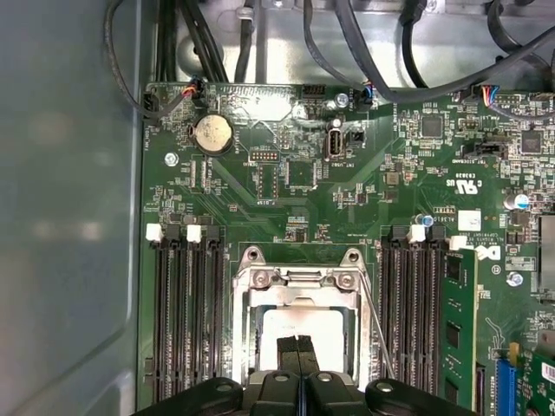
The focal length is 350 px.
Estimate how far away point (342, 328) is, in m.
0.184
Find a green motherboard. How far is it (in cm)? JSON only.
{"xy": [274, 184], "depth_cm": 19.2}
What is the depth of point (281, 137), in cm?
19.3
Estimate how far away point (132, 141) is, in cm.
18.4
